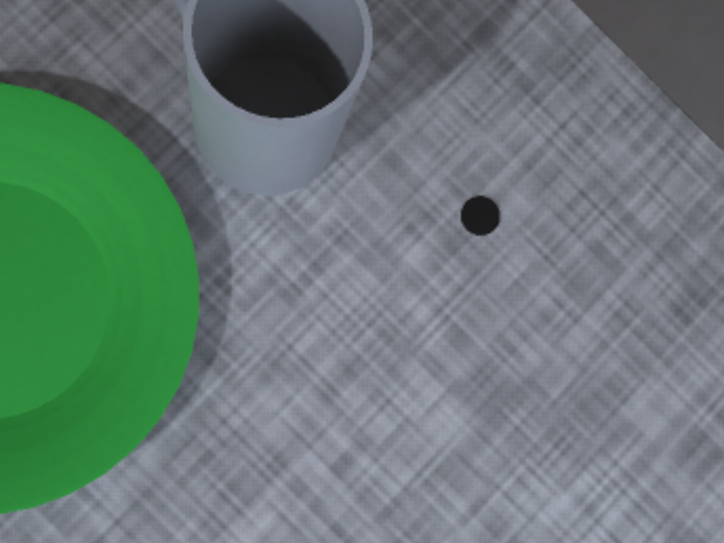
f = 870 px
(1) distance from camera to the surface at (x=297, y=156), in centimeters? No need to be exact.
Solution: 35 centimeters
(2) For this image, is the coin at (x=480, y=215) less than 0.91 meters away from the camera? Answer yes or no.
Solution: yes
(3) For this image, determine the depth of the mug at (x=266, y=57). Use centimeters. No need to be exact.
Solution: 41 centimeters
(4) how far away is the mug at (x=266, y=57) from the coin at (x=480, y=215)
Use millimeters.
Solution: 124 millimeters
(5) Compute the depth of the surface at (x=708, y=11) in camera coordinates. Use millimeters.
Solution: 1232 millimeters
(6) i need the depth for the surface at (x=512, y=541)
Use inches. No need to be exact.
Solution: 16 inches
